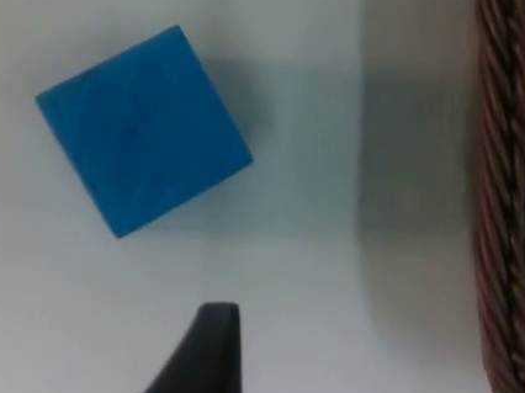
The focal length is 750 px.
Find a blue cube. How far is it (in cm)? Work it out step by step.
Position in the image: (143, 128)
Opposite edges: (105, 60), (186, 201)
Span in the image = √((186 − 105)² + (201 − 60)²) = 163 px
Physical span ≈ 5.0 cm
Distance from the camera = focal length × physical span / span in the image = 750 × 5.0 / 163 = 23.0 cm
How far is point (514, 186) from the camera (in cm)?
24.1
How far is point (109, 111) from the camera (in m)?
0.229
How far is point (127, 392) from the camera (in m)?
0.267
